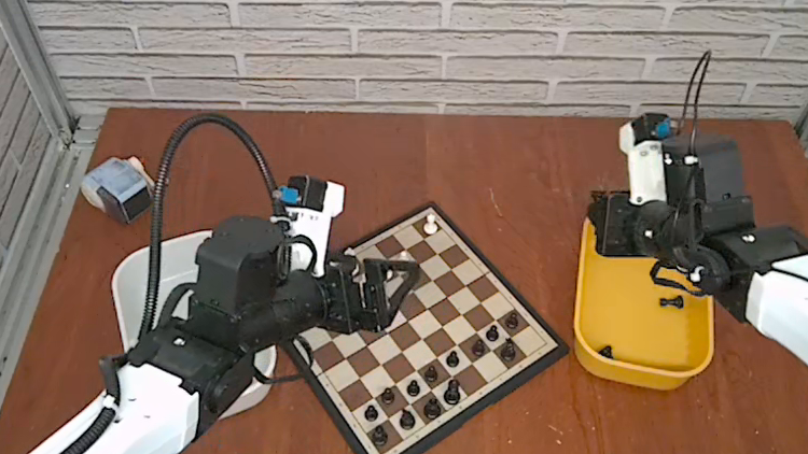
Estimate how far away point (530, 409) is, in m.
0.943
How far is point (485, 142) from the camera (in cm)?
123.6
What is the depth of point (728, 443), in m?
0.920
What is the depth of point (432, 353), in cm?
96.7
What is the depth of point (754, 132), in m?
1.265
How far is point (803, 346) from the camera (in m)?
0.578
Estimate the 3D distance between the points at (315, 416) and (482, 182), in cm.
44.5
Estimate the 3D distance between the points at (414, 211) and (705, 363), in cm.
43.4
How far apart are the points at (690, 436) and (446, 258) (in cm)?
37.4
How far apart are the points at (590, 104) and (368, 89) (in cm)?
35.8
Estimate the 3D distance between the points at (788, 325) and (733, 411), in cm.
41.1
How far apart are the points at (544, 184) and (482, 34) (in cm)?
24.4
